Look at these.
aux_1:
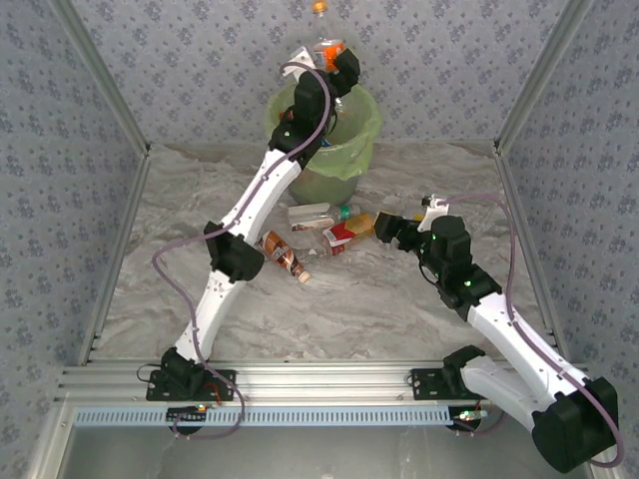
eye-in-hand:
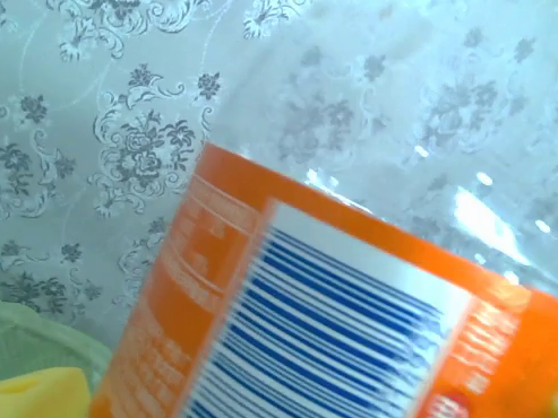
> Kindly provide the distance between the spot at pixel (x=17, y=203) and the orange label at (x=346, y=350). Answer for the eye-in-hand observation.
~236mm
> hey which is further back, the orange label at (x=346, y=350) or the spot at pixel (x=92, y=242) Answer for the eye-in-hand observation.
The spot at pixel (x=92, y=242)
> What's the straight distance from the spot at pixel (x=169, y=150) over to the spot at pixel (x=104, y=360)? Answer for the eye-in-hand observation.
~113mm
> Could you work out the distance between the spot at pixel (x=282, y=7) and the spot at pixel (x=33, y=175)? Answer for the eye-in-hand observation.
~156mm
